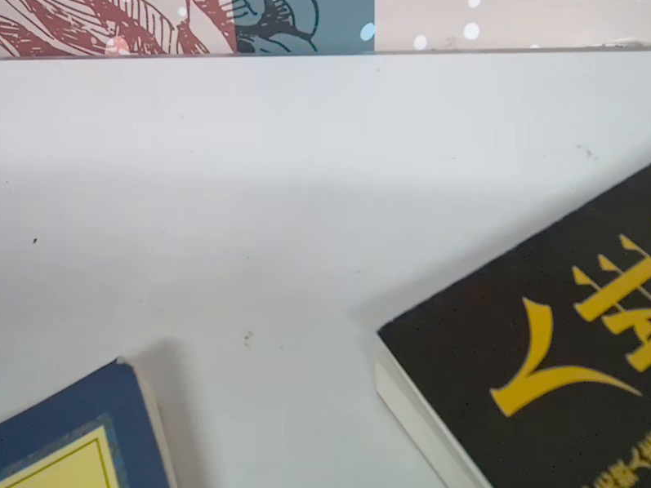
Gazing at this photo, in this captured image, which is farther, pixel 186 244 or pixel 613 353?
pixel 186 244

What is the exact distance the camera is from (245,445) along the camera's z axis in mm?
131

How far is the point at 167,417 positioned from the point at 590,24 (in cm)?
23.1

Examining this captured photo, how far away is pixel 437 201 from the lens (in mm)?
188

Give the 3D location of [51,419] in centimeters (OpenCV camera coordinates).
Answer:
(-6.4, 3.8, 12.4)

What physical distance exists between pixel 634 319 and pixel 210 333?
0.105 m

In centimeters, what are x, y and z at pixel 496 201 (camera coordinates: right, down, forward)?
(5.5, -1.4, 18.8)

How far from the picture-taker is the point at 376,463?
0.420 feet

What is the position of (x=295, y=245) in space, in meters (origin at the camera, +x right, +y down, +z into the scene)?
(-0.010, 0.000, 0.175)

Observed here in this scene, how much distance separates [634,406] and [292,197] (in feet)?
0.373

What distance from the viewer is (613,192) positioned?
0.544 ft

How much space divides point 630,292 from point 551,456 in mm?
50

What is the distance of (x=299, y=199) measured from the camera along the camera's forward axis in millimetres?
191

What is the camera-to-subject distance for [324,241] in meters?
0.175

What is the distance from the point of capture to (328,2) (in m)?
0.251

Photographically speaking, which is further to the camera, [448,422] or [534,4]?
[534,4]

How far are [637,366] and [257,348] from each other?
8.8 cm

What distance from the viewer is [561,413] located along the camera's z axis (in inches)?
4.67

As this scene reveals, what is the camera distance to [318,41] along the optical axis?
10.39 inches

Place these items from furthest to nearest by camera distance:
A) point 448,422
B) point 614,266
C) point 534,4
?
point 534,4, point 614,266, point 448,422

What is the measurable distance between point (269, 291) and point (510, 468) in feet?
0.253

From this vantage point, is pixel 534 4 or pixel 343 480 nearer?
pixel 343 480

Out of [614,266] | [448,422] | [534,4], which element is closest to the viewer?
[448,422]
